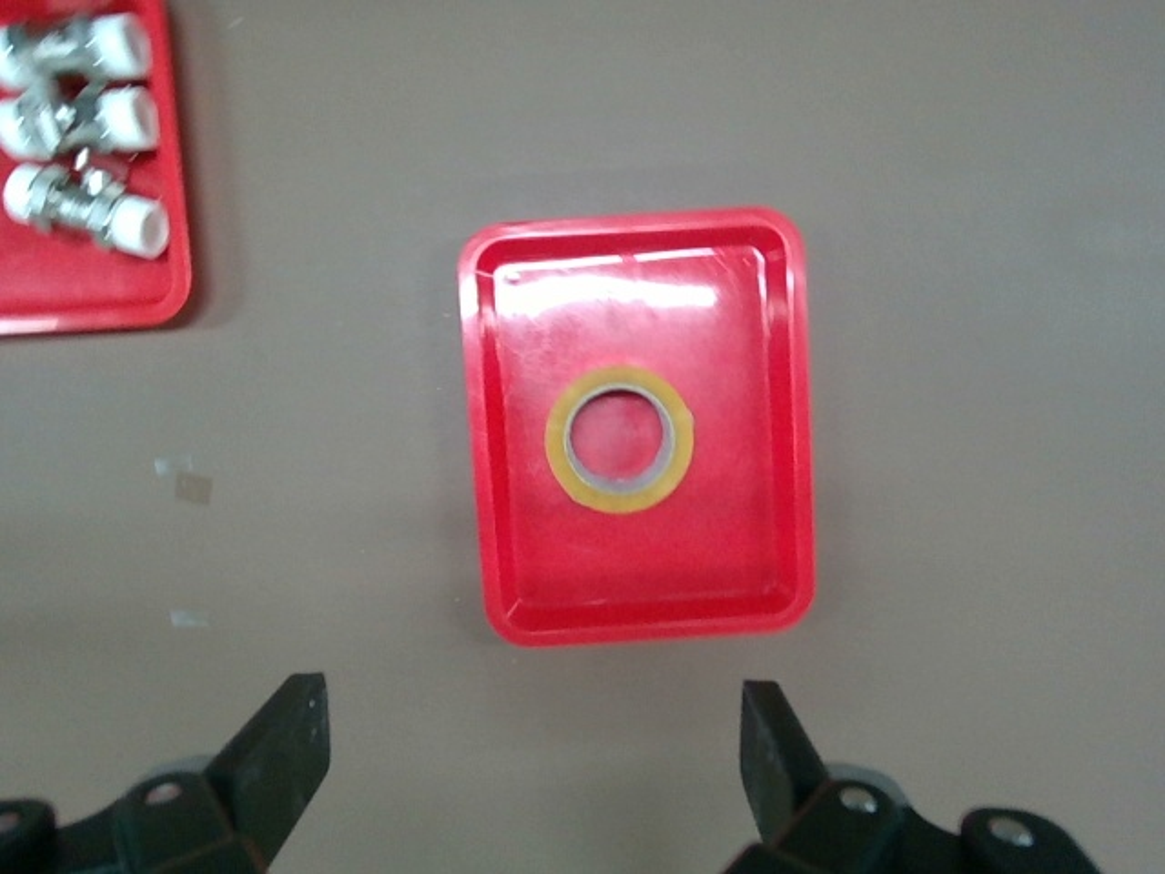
By true physical size, the smaller of the red tray at (678, 308) and the tape is the tape.
The vertical direction in the picture that takes the tape to the red tray at (678, 308) is up.
